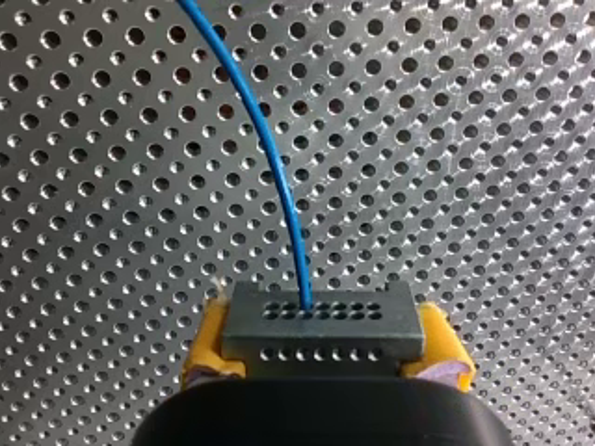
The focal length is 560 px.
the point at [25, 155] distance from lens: 0.305m
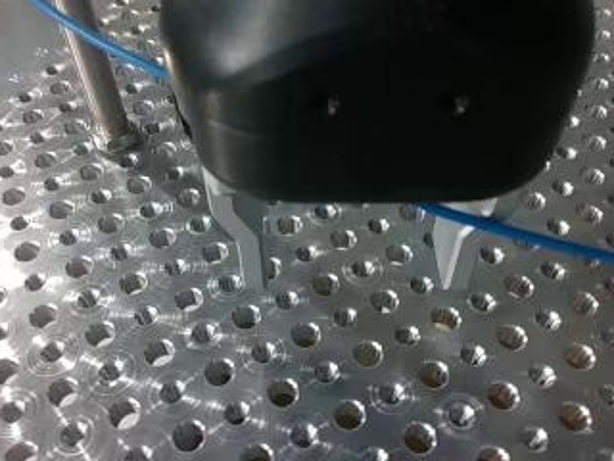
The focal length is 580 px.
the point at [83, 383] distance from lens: 0.171m
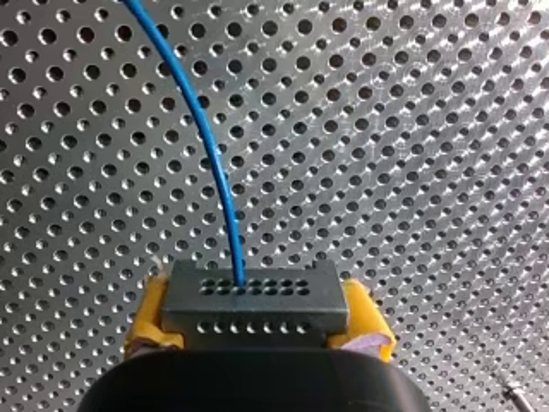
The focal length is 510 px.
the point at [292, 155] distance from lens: 0.335m
